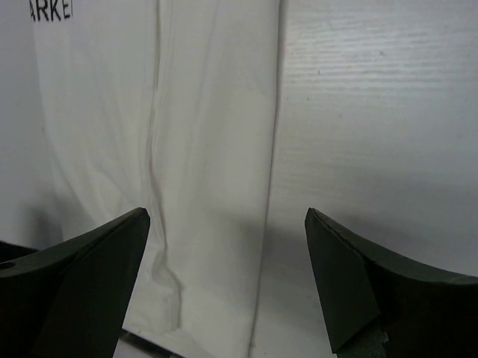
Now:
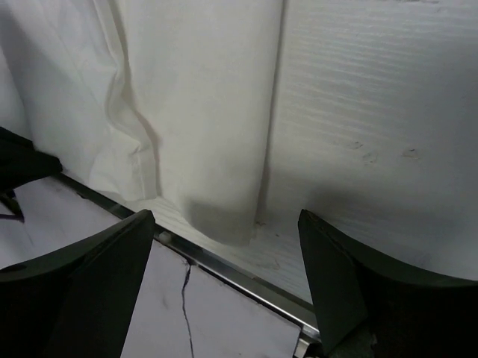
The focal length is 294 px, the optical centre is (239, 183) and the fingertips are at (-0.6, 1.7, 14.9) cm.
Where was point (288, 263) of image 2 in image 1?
out of view
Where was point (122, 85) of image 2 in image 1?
[162, 255]
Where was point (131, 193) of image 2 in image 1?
[159, 327]
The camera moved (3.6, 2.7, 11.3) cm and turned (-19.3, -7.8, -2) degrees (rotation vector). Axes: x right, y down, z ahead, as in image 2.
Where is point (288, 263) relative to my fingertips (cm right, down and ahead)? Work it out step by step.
In image 1: out of view, so can't triangulate
Depth by eye: about 16.7 cm
Right of the camera = (x - centre x) * depth / focal length = (288 - 239) * 16.7 / 294 = 2.8 cm
Down from the camera = (y - centre y) * depth / focal length = (263 - 183) * 16.7 / 294 = 4.5 cm
Offset = (right, down, depth) - fingertips = (2.8, 4.5, 16.7) - (-0.6, 1.7, 14.9) = (3.4, 2.8, 1.8) cm
Between the fingers? no
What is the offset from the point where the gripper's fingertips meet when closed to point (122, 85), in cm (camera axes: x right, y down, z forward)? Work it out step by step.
In image 1: (162, 255)
Lens distortion: small
Corrected for the turn = (162, 255) rotated by (19.3, 7.8, 2) degrees = (204, 152)
Parallax in x = 204 - 122 = 82 px
Pixels from centre = 204 - 239 = -35 px
Depth = (focal length * move right - pixels from centre * move ahead) / parallax = (294 * 3.6 - (-35) * 11.3) / 82 = (1058.4 - (-395.5)) / 82 = 1453.9 / 82 = 17.7 cm
Right of the camera = (x - centre x) * depth / focal length = (122 - 239) * 17.7 / 294 = -7.0 cm
Down from the camera = (y - centre y) * depth / focal length = (85 - 183) * 17.7 / 294 = -5.9 cm
Offset = (right, down, depth) - fingertips = (-7.0, -5.9, 17.7) - (-0.6, 1.7, 14.9) = (-6.4, -7.6, 2.8) cm
Between the fingers? no
